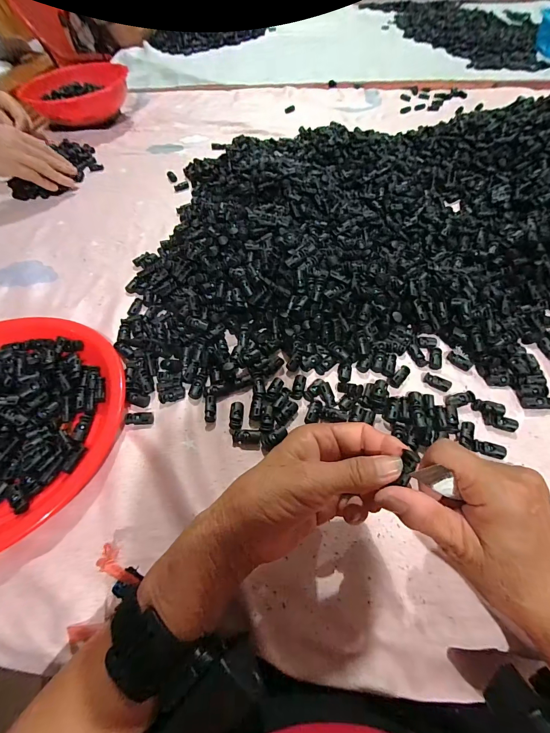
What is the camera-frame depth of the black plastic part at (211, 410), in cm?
34.4
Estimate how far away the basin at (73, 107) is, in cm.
79.0
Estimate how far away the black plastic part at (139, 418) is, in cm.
34.2
